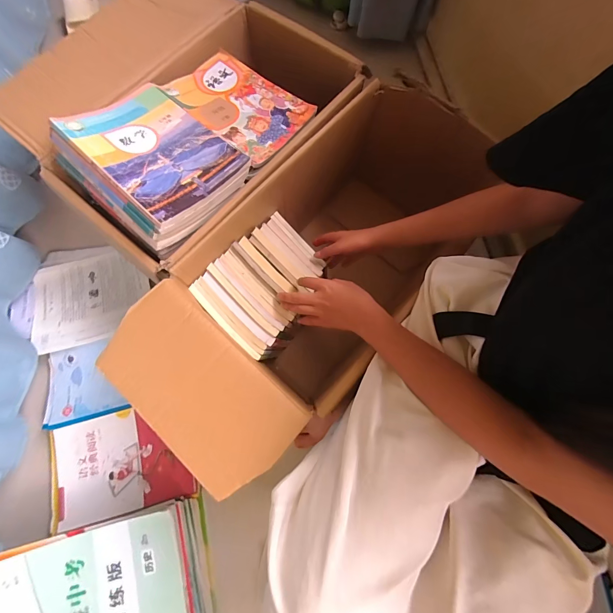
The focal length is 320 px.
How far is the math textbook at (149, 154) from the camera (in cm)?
53.6
